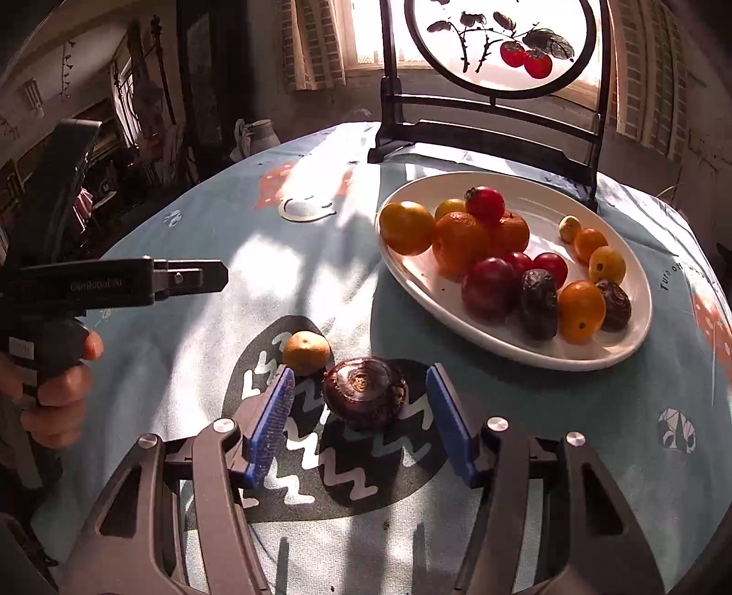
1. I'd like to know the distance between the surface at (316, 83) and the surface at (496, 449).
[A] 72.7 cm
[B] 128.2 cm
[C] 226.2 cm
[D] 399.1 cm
[B] 128.2 cm
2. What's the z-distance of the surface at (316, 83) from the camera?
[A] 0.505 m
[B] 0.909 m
[B] 0.909 m
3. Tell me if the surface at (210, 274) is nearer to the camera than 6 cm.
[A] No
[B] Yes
[A] No
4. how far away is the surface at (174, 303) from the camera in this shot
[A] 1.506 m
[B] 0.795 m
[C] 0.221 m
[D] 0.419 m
[C] 0.221 m
